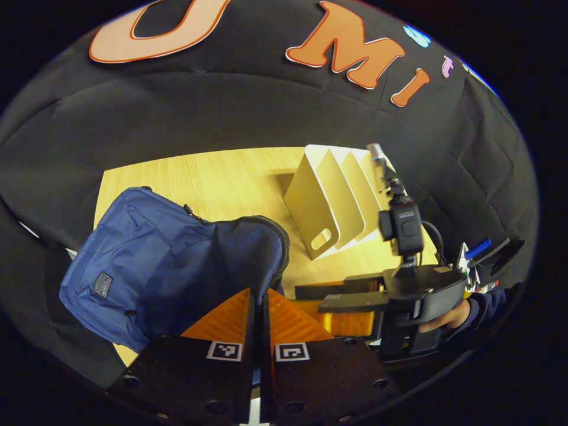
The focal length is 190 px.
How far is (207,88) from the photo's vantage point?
330 mm

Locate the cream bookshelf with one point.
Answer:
(332, 200)

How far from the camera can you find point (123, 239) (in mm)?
242

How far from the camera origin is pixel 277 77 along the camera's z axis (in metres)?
0.368

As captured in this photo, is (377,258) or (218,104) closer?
(218,104)

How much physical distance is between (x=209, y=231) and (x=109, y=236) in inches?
7.69

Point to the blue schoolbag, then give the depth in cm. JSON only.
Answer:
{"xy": [155, 265], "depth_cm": 25.2}

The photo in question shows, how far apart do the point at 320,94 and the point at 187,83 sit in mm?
375

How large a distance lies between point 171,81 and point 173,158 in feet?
0.998

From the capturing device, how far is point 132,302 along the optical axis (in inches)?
7.81

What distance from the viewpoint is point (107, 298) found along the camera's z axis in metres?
0.173

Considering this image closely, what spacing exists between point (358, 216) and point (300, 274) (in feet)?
0.675

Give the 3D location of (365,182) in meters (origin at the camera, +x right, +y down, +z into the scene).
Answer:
(0.231, -0.096, 0.494)

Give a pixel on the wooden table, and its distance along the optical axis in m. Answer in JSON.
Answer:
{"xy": [231, 177], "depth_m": 0.542}

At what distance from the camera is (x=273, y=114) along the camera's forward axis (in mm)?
501

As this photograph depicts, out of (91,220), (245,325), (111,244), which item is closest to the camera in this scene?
(245,325)

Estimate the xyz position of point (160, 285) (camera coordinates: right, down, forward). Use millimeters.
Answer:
(-194, 135, 237)

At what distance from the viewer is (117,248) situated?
0.744ft

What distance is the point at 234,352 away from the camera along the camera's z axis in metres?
0.057
